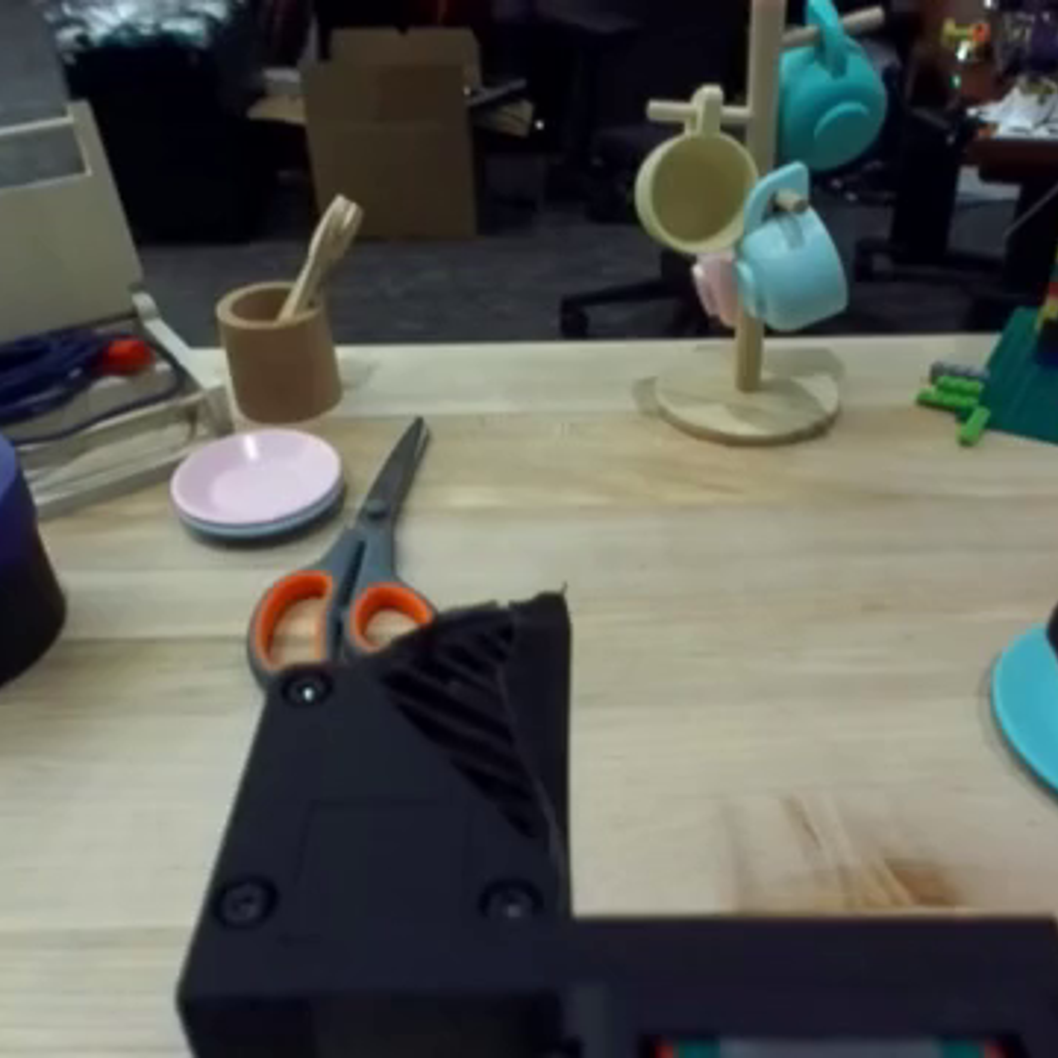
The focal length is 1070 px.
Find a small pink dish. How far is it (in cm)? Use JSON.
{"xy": [263, 474], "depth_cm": 52.9}
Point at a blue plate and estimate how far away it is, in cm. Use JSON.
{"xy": [1044, 724], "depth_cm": 39.3}
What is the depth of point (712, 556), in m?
0.486
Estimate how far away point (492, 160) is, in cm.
375.6
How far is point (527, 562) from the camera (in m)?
0.486
